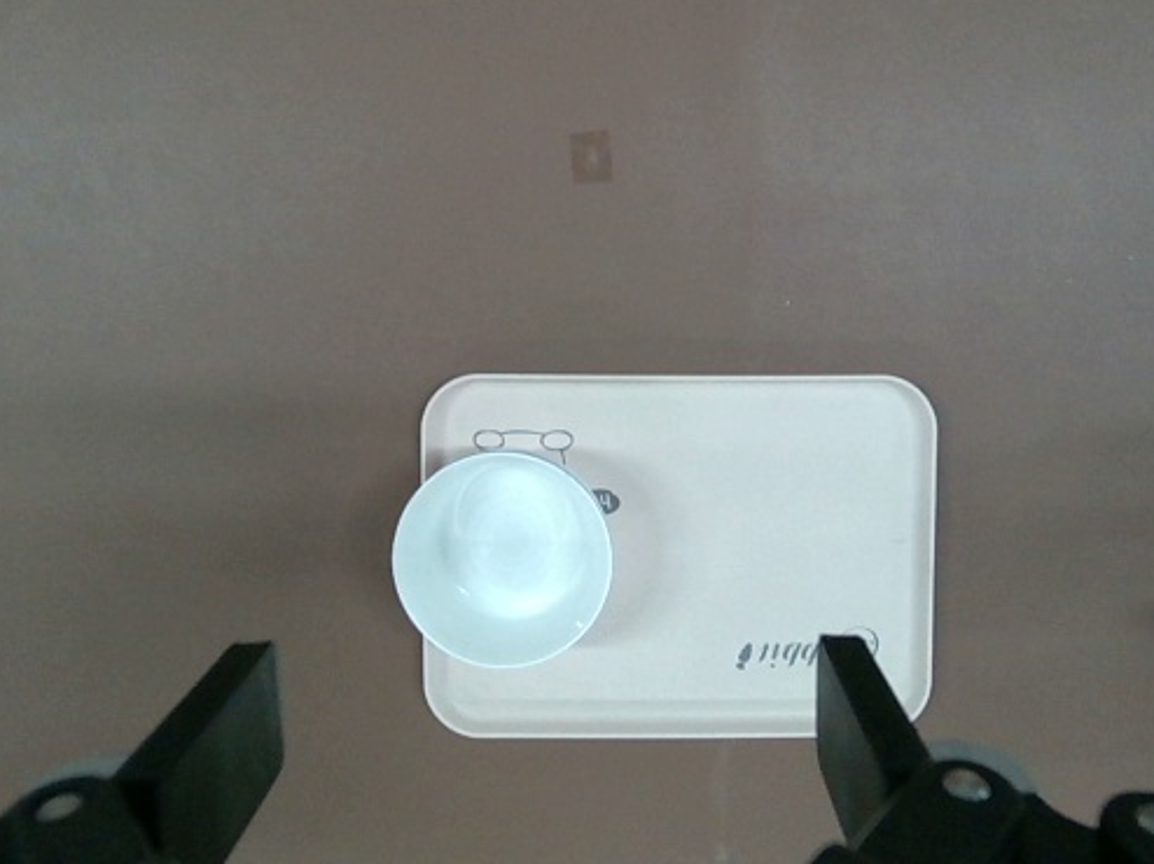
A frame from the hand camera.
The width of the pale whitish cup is 12 centimetres.
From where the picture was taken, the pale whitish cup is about 53 centimetres away.
